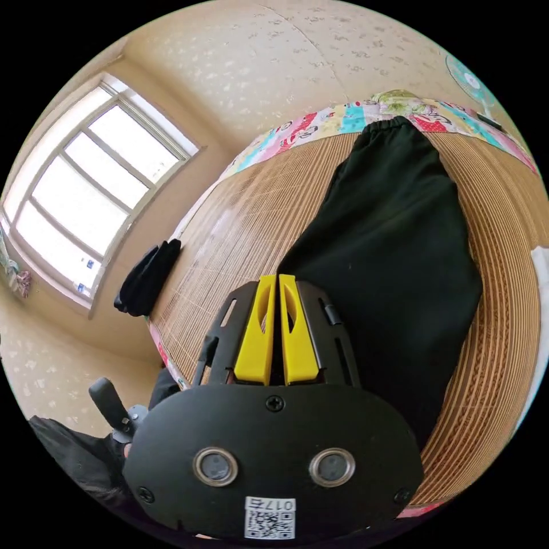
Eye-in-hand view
[request] Point x=225, y=259 closer than 6 inches to the lens?
[reply] no
[request] how far between point x=139, y=265 and point x=225, y=259
Use a full sentence.
[reply] The real-world distance between point x=139, y=265 and point x=225, y=259 is approximately 17.8 inches.
[request] how far between point x=250, y=156 and point x=198, y=335
Use a full sentence.
[reply] The Euclidean distance from point x=250, y=156 to point x=198, y=335 measures 38.7 inches.
[request] how far away is point x=197, y=213 from the camera in this shot
Use a full sentence.
[reply] Measured from the camera, point x=197, y=213 is 30.4 inches away.
[request] What's the extra depth of point x=250, y=156 beyond point x=198, y=335? Use a full sentence.
[reply] From the camera, point x=250, y=156 is more distant than point x=198, y=335 by 19.0 inches.
